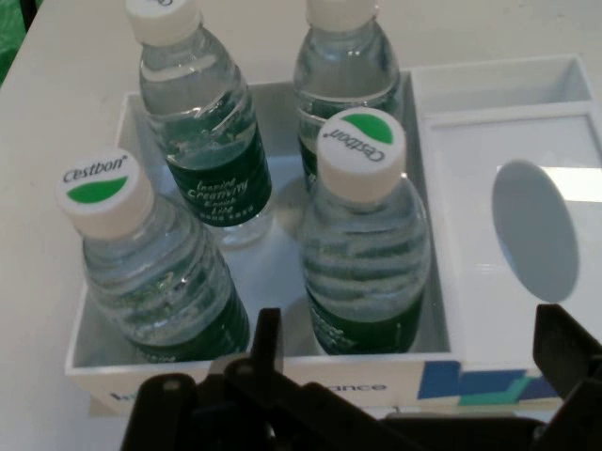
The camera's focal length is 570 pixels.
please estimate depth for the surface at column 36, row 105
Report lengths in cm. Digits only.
51.9

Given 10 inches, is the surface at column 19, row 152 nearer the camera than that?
no

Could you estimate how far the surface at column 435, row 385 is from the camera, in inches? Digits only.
11.8

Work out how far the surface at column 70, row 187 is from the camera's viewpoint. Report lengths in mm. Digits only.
204

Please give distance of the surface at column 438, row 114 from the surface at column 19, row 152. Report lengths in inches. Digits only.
13.9

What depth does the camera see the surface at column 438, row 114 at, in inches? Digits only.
13.7

